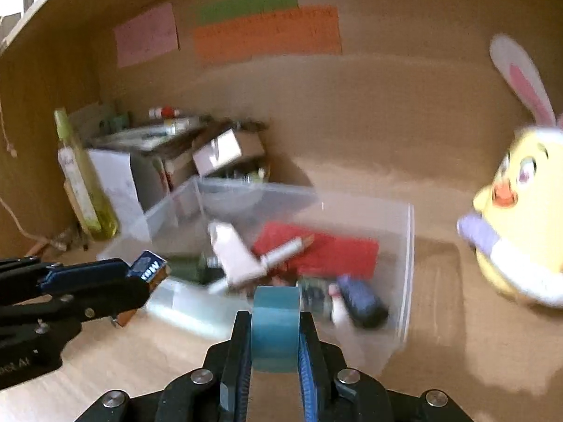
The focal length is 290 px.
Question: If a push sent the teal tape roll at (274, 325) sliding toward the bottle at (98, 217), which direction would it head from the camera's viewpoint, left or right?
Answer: Left.

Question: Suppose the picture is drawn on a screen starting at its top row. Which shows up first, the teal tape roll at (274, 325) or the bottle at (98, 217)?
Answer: The bottle.

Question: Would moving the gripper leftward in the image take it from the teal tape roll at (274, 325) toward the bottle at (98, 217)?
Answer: Yes.

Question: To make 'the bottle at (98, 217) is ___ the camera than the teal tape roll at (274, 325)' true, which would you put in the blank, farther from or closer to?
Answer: Farther from.

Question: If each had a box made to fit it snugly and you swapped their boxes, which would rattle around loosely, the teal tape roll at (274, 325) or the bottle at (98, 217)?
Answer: The teal tape roll.

